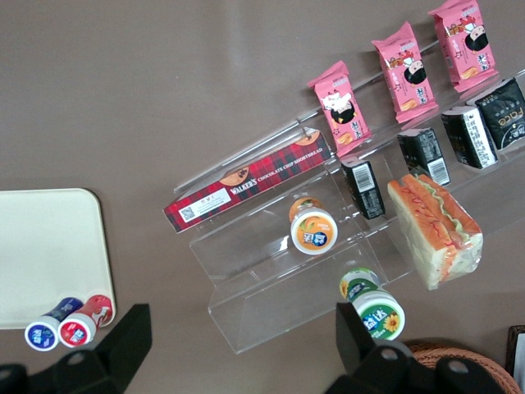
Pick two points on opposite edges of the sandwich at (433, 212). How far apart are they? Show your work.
Physical size: about 11.6 cm
Endpoints: (419, 176), (459, 275)
Apparent size = sqrt((459 - 419)^2 + (275 - 176)^2) = 107 px
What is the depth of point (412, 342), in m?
0.593
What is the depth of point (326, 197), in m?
0.511
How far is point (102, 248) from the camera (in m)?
0.568
